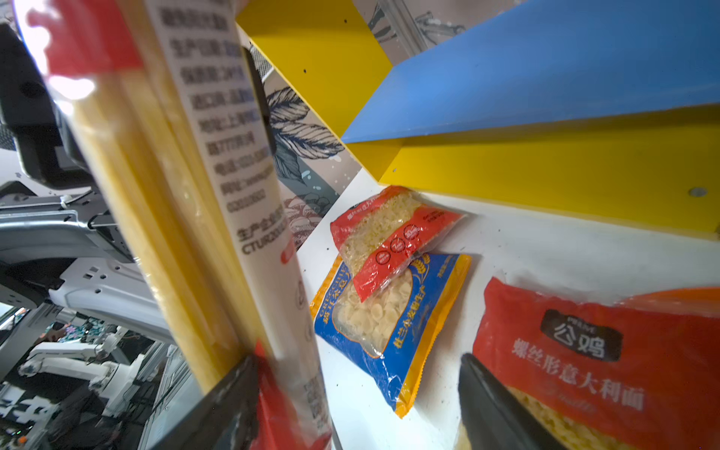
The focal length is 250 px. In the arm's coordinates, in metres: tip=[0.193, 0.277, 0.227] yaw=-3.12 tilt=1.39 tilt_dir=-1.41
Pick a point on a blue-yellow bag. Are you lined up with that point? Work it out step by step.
Blue-yellow bag: at (383, 330)
Where the gripper would land if lowered straight down: below the picture
Error right in the picture ≈ -0.096 m
Error up in the picture ≈ 0.120 m
Picture right, in the arm's axes = (cos(yaw), sin(yaw)) = (cos(-3.12), sin(-3.12)) = (-1.000, -0.022)
Picture up, in the arm's axes = (-sin(yaw), cos(yaw)) = (0.022, -1.000)
Move = error right × picture right + error up × picture up = -0.096 × (-1.000, -0.022) + 0.120 × (0.022, -1.000) = (0.099, -0.118) m
Target = tip + move = (0.193, 0.277) + (0.099, -0.118) = (0.292, 0.159) m
Distance to move = √(0.099² + (-0.118)²) = 0.154 m
Lined up (within 0.02 m)? 0.154 ≥ 0.02, so no
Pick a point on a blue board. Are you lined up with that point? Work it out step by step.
Blue board: at (563, 60)
Where the gripper would land if lowered straight down: below the picture
Error right in the picture ≈ 0.178 m
Error up in the picture ≈ 0.216 m
Picture right, in the arm's axes = (cos(yaw), sin(yaw)) = (cos(-3.12), sin(-3.12)) = (-1.000, -0.022)
Picture up, in the arm's axes = (-sin(yaw), cos(yaw)) = (0.022, -1.000)
Move = error right × picture right + error up × picture up = 0.178 × (-1.000, -0.022) + 0.216 × (0.022, -1.000) = (-0.173, -0.220) m
Target = tip + move = (0.193, 0.277) + (-0.173, -0.220) = (0.020, 0.057) m
Distance to move = √((-0.173)² + (-0.220)²) = 0.280 m
Lined up (within 0.02 m)? 0.280 ≥ 0.02, so no
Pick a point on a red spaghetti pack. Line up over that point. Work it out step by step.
Red spaghetti pack: at (391, 227)
Where the gripper would land if lowered straight down: below the picture
Error right in the picture ≈ -0.058 m
Error up in the picture ≈ 0.255 m
Picture right, in the arm's axes = (cos(yaw), sin(yaw)) = (cos(-3.12), sin(-3.12)) = (-1.000, -0.022)
Picture up, in the arm's axes = (-sin(yaw), cos(yaw)) = (0.022, -1.000)
Move = error right × picture right + error up × picture up = -0.058 × (-1.000, -0.022) + 0.255 × (0.022, -1.000) = (0.064, -0.254) m
Target = tip + move = (0.193, 0.277) + (0.064, -0.254) = (0.257, 0.023) m
Distance to move = √(0.064² + (-0.254)²) = 0.262 m
Lined up already (within 0.02 m)? 0.262 ≥ 0.02, so no
